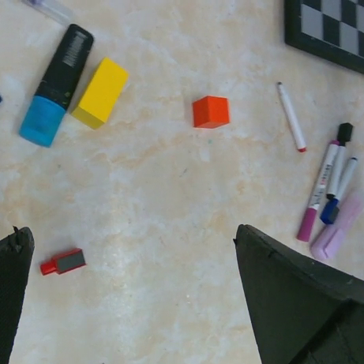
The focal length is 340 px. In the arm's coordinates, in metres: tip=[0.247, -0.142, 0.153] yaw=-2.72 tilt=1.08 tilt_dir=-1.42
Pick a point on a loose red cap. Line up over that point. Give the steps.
Loose red cap: at (62, 261)
Where the gripper would land: (59, 235)
Offset right in the image ≈ 0.001 m
Offset up in the image ≈ -0.020 m
Image right, in the arm's axes = (cos(yaw), sin(yaw)) = (cos(-2.72), sin(-2.72)) = (-0.912, -0.409)
Image up, in the arm's axes = (-sin(yaw), cos(yaw)) = (0.409, -0.912)
Move = offset right * image right + offset up * image up = 0.001 * (-0.912, -0.409) + (-0.020) * (0.409, -0.912) = (-0.009, 0.018) m
Goal = tip + move = (0.247, -0.142) + (-0.009, 0.018) = (0.238, -0.124) m
Distance to move = sqrt((-0.009)^2 + 0.018^2) = 0.02012 m
Lined up before moving (within 0.02 m)? 0.02012 >= 0.02, so no
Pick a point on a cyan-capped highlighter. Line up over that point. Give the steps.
Cyan-capped highlighter: at (57, 84)
Where the gripper would land: (59, 235)
Offset right in the image ≈ -0.012 m
Offset up in the image ≈ 0.116 m
Image right, in the arm's axes = (cos(yaw), sin(yaw)) = (cos(-2.72), sin(-2.72)) = (-0.912, -0.409)
Image up, in the arm's axes = (-sin(yaw), cos(yaw)) = (0.409, -0.912)
Move = offset right * image right + offset up * image up = -0.012 * (-0.912, -0.409) + 0.116 * (0.409, -0.912) = (0.058, -0.101) m
Goal = tip + move = (0.247, -0.142) + (0.058, -0.101) = (0.305, -0.243) m
Distance to move = sqrt(0.058^2 + (-0.101)^2) = 0.116 m
Lined up before moving (within 0.02 m)? 0.116 >= 0.02, so no
